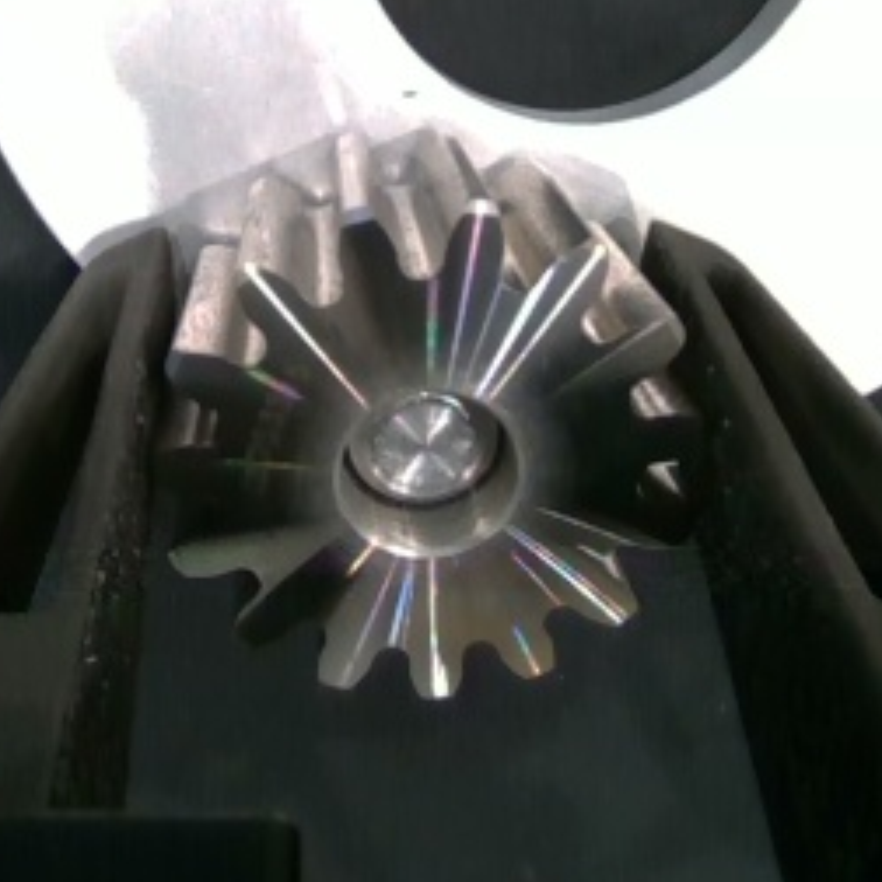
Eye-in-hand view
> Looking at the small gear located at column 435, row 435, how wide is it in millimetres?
47 millimeters.
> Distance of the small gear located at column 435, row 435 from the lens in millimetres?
107 millimeters.
